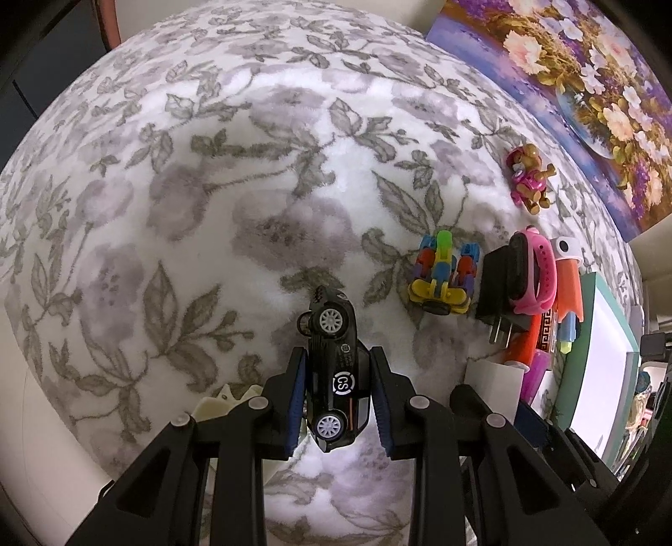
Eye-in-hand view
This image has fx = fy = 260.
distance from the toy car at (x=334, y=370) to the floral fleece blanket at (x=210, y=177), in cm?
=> 14.6 centimeters.
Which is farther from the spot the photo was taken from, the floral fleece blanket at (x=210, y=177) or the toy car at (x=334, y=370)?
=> The floral fleece blanket.
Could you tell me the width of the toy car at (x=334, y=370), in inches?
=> 1.1 inches.
